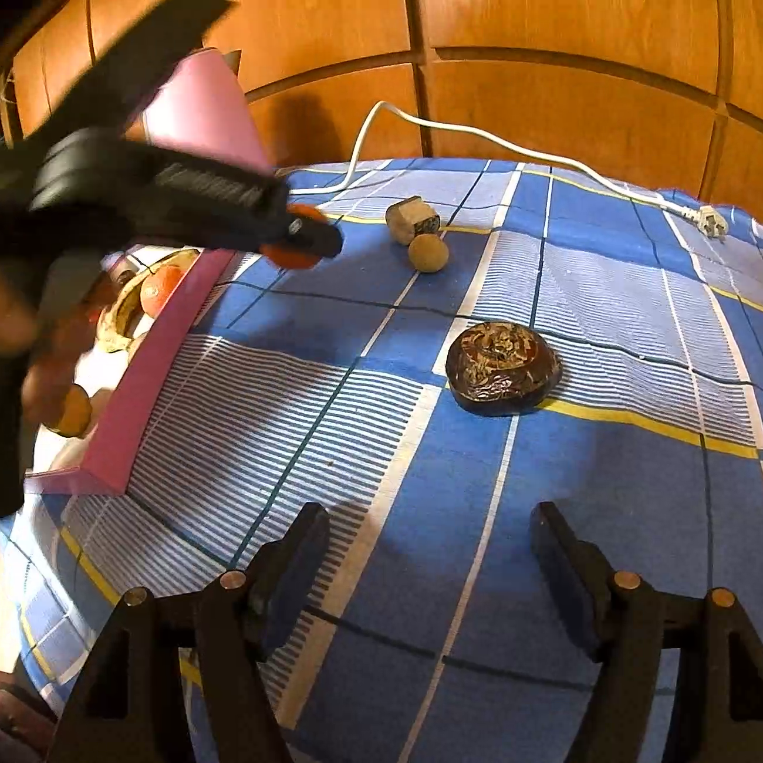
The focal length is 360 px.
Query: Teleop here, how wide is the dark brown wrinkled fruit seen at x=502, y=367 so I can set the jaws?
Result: roughly 4.7 cm
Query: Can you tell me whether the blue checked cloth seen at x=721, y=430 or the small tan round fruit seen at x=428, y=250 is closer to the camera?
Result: the blue checked cloth
